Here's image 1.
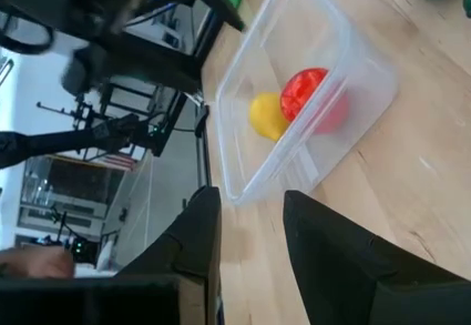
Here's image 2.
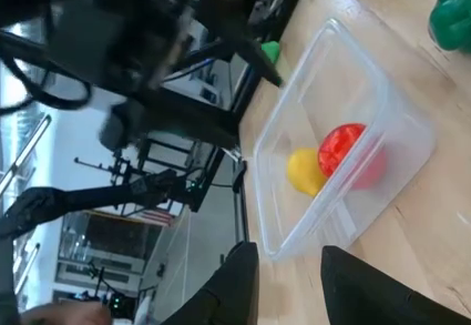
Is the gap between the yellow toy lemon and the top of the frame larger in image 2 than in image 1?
yes
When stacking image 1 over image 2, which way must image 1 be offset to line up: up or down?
down
